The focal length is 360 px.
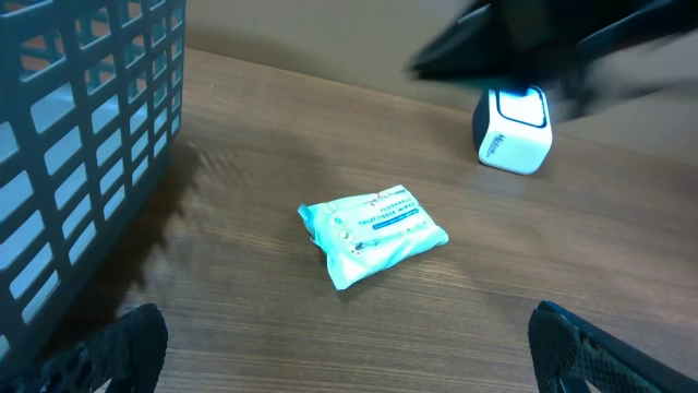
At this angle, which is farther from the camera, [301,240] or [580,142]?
[580,142]

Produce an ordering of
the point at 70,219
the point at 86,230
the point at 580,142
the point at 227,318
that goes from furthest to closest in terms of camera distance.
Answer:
the point at 580,142 > the point at 227,318 > the point at 86,230 > the point at 70,219

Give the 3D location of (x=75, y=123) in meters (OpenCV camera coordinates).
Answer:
(-0.130, -0.035, 0.166)

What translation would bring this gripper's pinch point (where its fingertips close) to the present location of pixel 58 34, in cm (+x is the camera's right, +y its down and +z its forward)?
(-11.8, -10.0, 4.8)

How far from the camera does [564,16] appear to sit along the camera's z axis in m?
0.162

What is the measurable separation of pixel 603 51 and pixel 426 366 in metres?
0.218

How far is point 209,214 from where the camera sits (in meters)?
0.311

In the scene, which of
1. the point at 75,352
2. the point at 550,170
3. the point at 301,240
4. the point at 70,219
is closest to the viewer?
the point at 75,352

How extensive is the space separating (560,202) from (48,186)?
0.509 metres

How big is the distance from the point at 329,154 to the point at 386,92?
235mm

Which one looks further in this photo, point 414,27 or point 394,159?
point 414,27

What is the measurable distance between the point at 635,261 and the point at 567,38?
35.4cm

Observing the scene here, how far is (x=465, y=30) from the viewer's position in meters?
0.208

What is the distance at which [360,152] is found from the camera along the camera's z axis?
442 mm

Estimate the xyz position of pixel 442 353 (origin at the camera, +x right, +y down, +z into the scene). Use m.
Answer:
(0.068, 0.116, 0.262)

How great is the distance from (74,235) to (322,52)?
46.3 centimetres

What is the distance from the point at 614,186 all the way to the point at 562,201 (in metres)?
0.144

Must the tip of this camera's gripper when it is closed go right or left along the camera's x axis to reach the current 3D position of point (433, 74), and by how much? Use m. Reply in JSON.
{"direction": "right", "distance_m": 0.055}

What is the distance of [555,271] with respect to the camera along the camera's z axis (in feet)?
1.175

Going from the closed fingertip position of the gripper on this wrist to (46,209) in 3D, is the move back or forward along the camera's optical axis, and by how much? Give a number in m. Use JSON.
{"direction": "forward", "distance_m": 0.064}

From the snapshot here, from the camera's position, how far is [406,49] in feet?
1.820

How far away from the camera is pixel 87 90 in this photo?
17.1 centimetres

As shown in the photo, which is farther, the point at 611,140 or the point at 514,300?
the point at 611,140

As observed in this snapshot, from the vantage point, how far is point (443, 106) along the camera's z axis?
2.004ft

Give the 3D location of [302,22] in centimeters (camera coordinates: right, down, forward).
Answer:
(-7.2, -26.6, 53.6)

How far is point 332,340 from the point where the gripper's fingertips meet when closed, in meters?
0.169

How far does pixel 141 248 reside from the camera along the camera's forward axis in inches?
10.61
